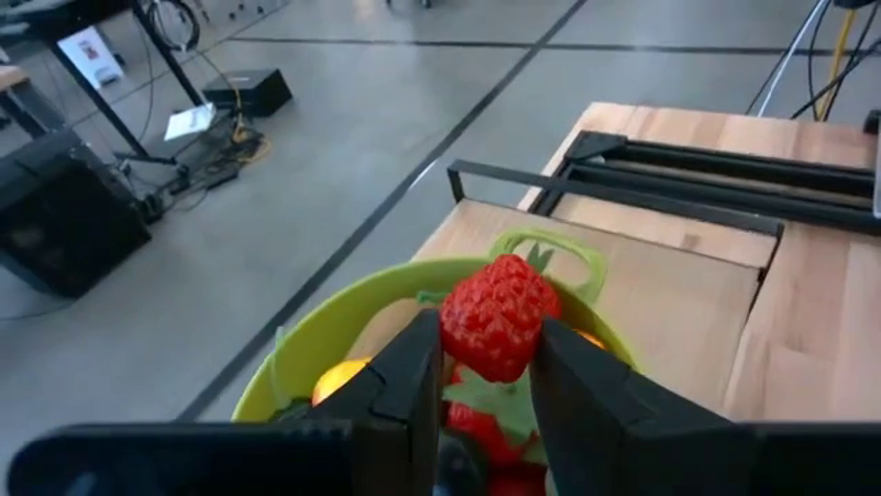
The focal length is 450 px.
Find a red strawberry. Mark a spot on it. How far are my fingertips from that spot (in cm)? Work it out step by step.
Where the fingertips would meet: at (485, 330), depth ≈ 11.0 cm
Red strawberry: at (497, 303), depth ≈ 9.5 cm
Ahead = object depth − fingertip depth = 9.5 − 11.0 = -1.5 cm
Right of the fingertips ≈ 0.1 cm
Down from the fingertips ≈ -0.8 cm
Total distance = √(ahead² + right² + down²) = √((-1.5)² + 0.1² + (-0.8)²) = 1.7 cm
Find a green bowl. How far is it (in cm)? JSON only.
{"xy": [317, 343], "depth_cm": 19.2}
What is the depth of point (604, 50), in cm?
267.8
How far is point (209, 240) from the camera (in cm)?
222.8
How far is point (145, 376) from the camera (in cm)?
170.3
